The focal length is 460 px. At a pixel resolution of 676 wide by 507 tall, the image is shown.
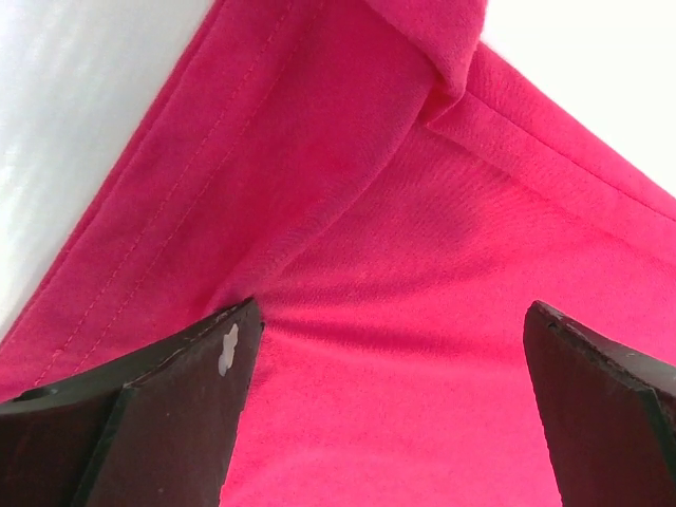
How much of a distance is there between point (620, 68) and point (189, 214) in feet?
0.525

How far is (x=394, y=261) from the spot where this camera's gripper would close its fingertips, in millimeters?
21

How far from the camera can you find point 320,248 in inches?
6.03

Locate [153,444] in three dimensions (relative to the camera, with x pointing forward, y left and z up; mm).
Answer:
(90, 35, -36)

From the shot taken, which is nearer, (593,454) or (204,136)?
(593,454)

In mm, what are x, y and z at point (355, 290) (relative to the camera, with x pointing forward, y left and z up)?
(162, -7, -13)

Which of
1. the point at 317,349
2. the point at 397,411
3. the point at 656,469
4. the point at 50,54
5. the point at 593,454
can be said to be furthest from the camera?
the point at 397,411

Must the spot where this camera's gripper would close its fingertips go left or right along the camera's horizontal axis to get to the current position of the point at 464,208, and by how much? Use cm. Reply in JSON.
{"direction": "right", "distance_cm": 2.8}

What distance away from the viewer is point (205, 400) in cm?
11.2

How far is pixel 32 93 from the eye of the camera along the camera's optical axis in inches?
4.76

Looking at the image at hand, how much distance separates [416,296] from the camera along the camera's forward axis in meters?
0.169

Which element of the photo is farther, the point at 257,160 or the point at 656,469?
the point at 257,160

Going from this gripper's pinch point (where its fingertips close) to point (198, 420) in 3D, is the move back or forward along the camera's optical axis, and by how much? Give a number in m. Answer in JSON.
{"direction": "back", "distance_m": 0.039}

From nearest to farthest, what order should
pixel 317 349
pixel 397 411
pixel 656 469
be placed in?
pixel 656 469, pixel 317 349, pixel 397 411

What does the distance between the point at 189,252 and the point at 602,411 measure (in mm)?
120

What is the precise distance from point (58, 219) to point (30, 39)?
4.5 centimetres

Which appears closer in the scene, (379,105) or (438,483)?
(379,105)

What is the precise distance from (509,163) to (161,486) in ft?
0.449

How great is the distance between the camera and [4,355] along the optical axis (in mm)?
143

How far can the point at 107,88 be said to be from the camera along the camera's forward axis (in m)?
0.124

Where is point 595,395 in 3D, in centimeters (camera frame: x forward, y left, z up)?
(9.1, -5.4, -3.0)

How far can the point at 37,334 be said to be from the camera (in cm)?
14.4

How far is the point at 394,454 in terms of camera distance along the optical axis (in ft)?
0.655

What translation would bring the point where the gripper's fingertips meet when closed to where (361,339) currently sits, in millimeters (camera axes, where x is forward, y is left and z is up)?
(22, 7, -13)

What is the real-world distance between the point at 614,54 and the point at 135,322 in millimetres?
188

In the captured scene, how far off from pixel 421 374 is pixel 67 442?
14.0 cm

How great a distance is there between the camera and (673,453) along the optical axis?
2.53 inches
